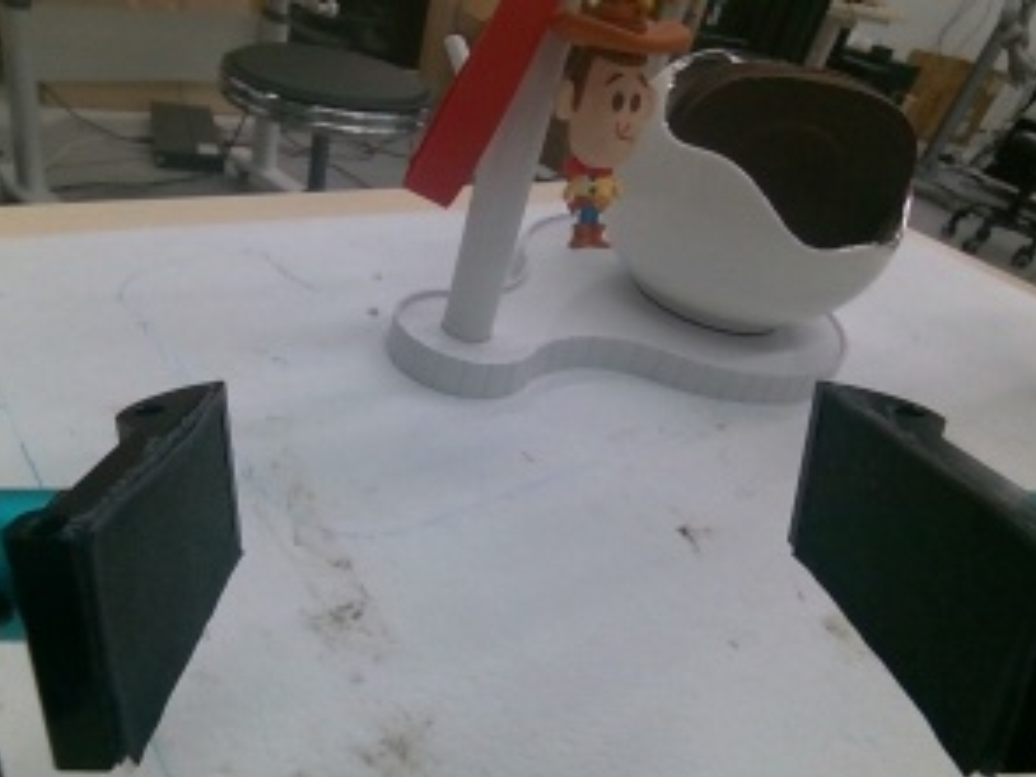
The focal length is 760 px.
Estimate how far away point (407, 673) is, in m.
0.18
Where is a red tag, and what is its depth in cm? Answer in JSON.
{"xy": [477, 103], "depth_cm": 22.6}
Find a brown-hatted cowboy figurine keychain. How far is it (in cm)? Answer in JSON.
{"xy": [593, 113], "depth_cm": 22.5}
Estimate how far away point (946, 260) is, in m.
0.59
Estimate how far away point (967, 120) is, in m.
3.77
